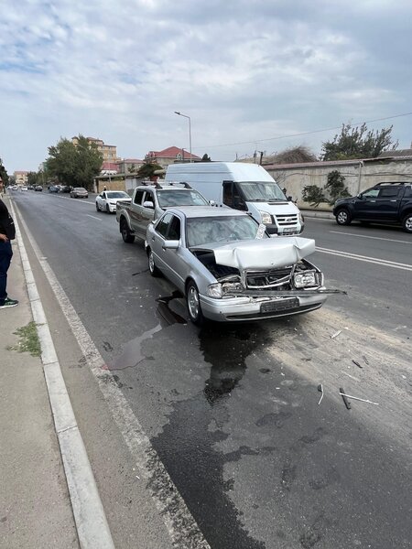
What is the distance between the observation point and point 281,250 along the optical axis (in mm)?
4785

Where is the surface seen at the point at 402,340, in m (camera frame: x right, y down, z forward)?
(2.44, 0.82, 4.65)

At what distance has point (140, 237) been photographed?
1091 cm

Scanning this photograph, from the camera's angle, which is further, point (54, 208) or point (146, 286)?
point (54, 208)

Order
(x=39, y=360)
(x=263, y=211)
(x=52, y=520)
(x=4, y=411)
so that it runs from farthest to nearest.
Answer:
(x=263, y=211), (x=39, y=360), (x=4, y=411), (x=52, y=520)

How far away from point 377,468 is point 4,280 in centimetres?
538

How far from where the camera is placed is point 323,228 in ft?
54.0

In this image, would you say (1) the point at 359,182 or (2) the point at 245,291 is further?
(1) the point at 359,182

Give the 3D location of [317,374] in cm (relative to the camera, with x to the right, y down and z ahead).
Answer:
(115, 103, 387)

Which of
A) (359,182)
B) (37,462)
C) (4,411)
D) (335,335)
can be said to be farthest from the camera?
(359,182)

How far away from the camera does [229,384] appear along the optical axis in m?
3.72

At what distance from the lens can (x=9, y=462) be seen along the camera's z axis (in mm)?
2623

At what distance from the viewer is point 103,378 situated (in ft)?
12.7

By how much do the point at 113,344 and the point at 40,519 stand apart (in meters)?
2.54

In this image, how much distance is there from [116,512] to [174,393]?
4.43 feet

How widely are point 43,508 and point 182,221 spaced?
15.2ft

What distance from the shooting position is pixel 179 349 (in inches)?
177

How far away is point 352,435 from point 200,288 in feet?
8.17

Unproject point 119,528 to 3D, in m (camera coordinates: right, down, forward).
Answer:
(-0.50, 1.47, 2.18)

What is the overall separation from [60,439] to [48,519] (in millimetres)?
700

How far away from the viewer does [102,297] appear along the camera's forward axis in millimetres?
6559

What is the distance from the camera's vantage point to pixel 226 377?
385 centimetres
